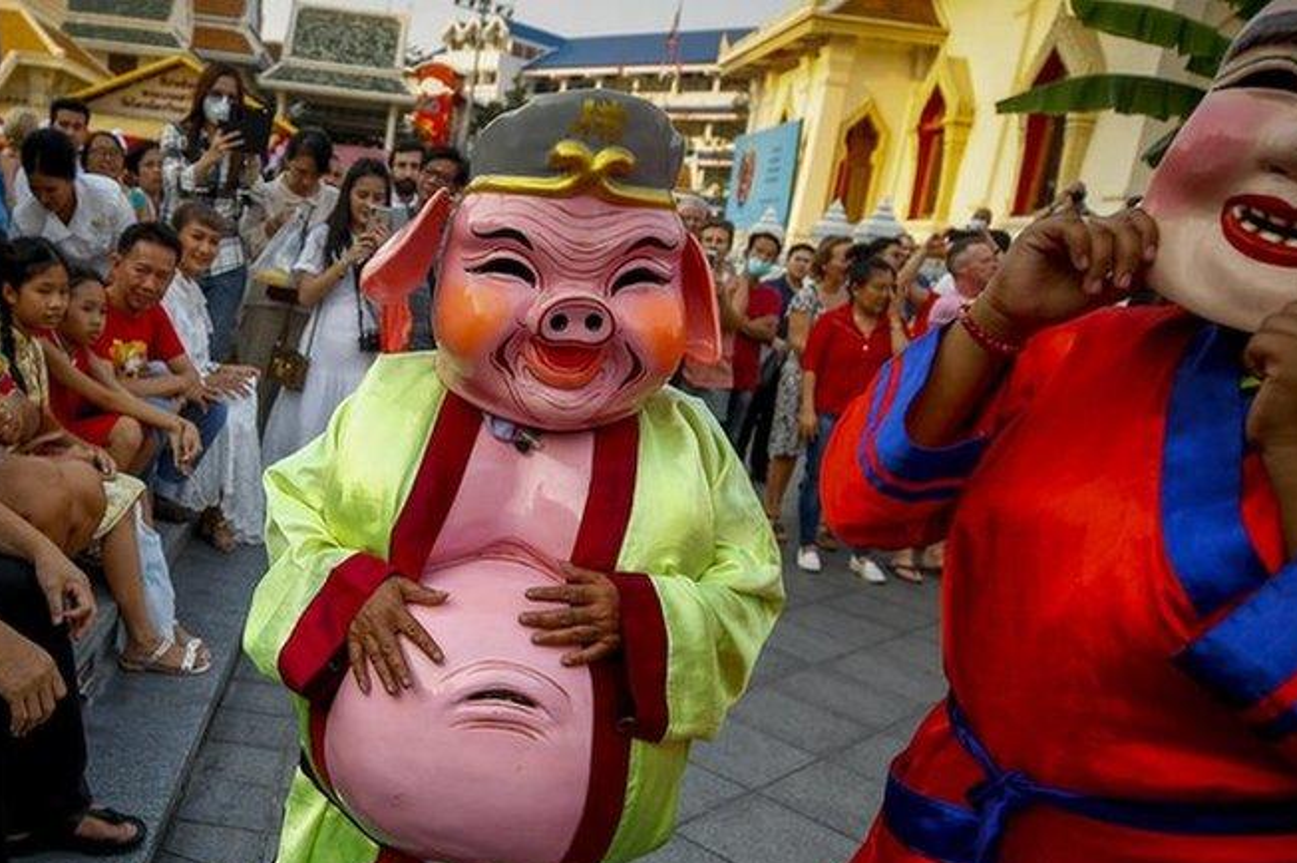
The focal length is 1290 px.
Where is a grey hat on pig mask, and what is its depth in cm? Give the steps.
Location: (581, 150)
Edges: (474, 150), (681, 150)
Span in pixels = 681 - 474 = 207 px
Actual span ~ 24.3 cm
Distance = focal length * actual span / span in pixels = 1290 * 24.3 / 207 = 151.4 cm
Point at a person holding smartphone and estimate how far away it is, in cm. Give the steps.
Location: (333, 311)
Edges: (281, 458), (372, 160)
Span in pixels = sqrt((372 - 281)**2 + (458 - 160)**2) = 312 px
Actual span ~ 105.6 cm
Distance = focal length * actual span / span in pixels = 1290 * 105.6 / 312 = 436.6 cm
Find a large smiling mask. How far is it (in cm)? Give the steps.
Location: (559, 267)
Edges: (496, 414), (631, 96)
Span in pixels = sqrt((631 - 496)**2 + (414 - 96)**2) = 345 px
Actual span ~ 40.5 cm
Distance = focal length * actual span / span in pixels = 1290 * 40.5 / 345 = 151.4 cm
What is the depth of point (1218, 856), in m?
1.169
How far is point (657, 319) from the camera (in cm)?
150.8
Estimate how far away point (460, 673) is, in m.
1.417
